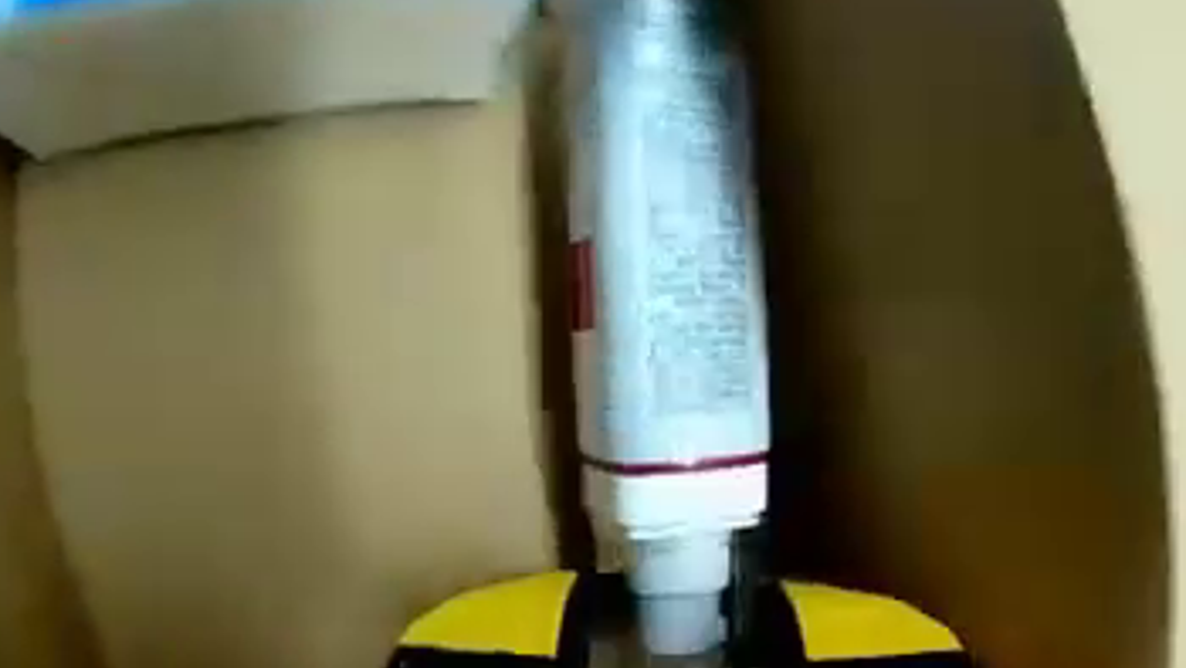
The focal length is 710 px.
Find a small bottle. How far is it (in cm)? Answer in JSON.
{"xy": [659, 164], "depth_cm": 10.7}
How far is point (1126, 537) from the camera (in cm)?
6.4
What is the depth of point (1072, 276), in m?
0.069
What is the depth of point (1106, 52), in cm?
6.5
